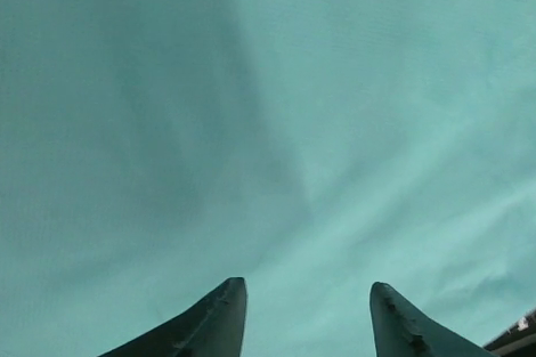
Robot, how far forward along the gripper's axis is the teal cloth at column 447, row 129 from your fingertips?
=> 7.8 centimetres
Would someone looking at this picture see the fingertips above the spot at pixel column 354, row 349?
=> Yes
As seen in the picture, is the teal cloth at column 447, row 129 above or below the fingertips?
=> Above
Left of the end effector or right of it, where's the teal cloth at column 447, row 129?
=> Right
